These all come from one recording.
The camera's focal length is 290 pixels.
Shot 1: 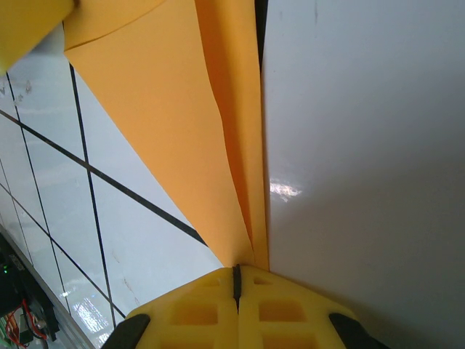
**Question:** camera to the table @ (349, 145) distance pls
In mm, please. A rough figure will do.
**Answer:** 59

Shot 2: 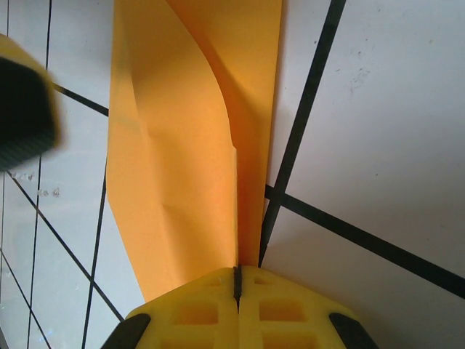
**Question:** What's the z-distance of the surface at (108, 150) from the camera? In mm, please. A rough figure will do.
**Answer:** 147

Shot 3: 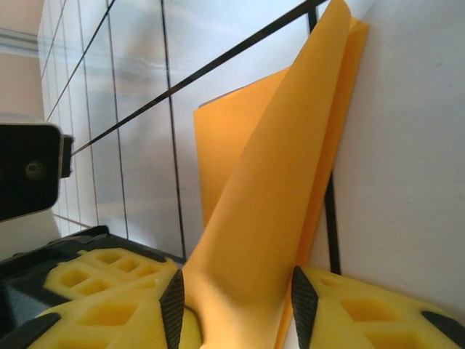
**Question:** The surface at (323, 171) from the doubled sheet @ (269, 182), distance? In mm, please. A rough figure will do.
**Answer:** 19

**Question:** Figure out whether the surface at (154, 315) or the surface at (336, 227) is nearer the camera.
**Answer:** surface at (154, 315)

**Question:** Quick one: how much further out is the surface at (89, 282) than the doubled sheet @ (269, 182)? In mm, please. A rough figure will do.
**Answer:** 25

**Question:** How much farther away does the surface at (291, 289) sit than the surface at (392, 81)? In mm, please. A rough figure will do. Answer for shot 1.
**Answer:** 24

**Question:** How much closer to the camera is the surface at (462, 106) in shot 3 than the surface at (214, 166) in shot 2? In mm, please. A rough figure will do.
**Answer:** 31

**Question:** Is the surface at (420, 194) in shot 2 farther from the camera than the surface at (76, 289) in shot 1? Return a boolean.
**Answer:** False

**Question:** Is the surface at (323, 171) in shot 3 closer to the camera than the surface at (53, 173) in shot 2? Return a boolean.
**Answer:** True

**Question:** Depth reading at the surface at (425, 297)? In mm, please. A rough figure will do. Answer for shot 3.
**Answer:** 71

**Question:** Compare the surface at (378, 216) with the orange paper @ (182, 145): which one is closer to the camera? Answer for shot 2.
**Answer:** surface at (378, 216)

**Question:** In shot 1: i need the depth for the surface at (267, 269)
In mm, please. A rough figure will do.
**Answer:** 85

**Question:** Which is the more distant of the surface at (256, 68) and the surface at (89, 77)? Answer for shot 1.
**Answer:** surface at (89, 77)

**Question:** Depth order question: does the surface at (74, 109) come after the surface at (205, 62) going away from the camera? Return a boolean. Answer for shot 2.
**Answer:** True

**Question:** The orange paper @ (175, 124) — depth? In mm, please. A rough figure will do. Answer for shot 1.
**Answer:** 90

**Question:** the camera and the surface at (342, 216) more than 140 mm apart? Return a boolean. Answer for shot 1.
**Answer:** False

